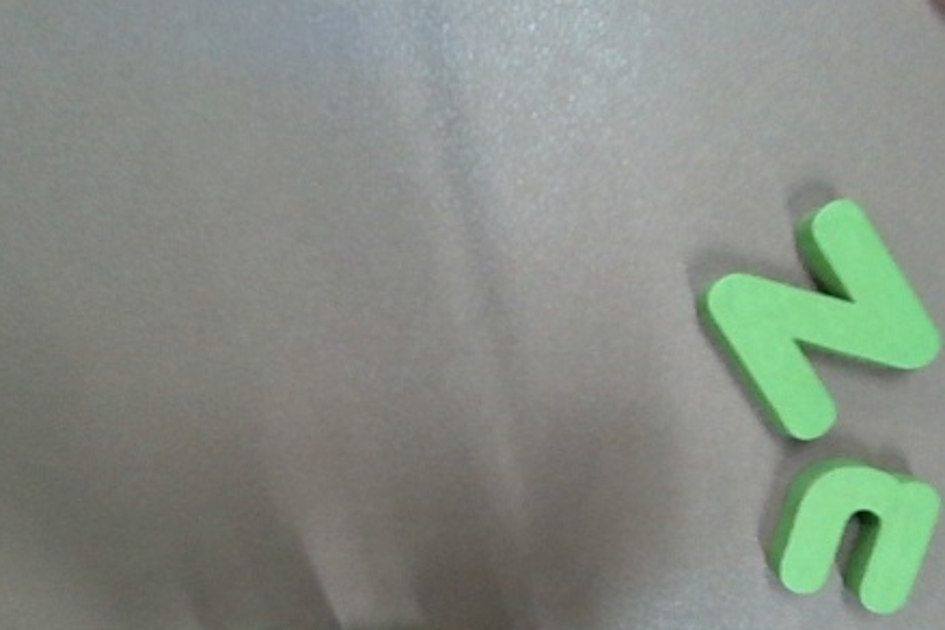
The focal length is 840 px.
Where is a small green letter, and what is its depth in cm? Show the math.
Location: (840, 488)
Edge pixels: (781, 512), (924, 556)
Size in pixels = √((924 - 781)² + (556 - 512)²) = 150 px
Physical size ≈ 2.5 cm
Depth = focal length × physical size / size in pixels = 840 × 2.5 / 150 = 14.0 cm
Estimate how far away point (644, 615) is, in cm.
15.5
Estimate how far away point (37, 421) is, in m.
0.153
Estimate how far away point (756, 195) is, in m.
0.143
